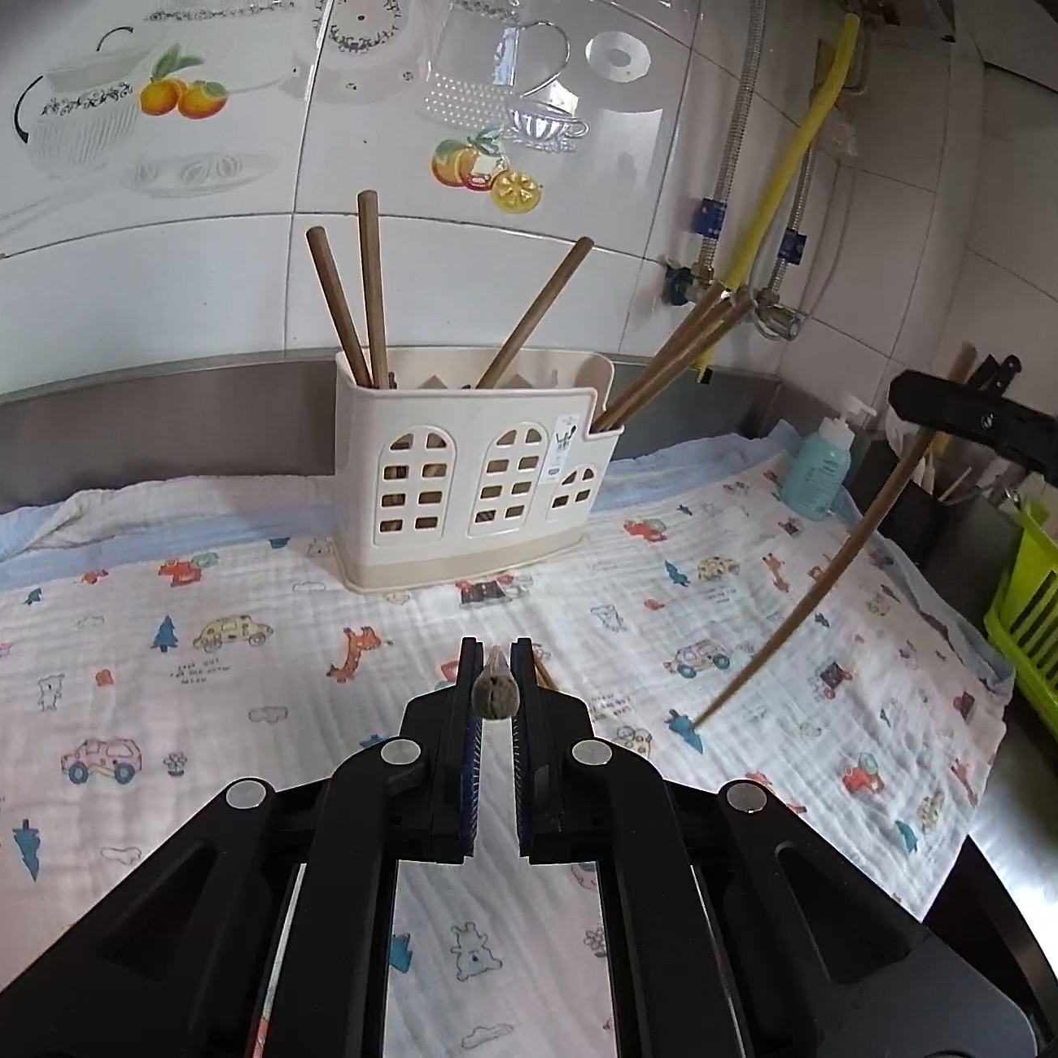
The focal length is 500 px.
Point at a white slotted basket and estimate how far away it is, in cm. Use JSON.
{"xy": [454, 483], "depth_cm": 29.3}
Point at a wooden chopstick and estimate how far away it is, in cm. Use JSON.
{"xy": [581, 247], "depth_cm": 22.4}
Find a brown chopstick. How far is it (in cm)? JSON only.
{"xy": [369, 203], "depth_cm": 16.6}
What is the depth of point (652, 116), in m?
0.34
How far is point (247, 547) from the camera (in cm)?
32.6
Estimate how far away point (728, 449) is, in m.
0.62
